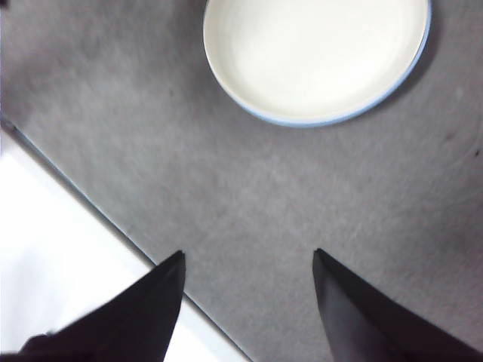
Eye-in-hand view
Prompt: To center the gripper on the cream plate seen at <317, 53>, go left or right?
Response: right

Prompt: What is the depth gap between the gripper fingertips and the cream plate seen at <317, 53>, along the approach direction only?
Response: 24.7 cm

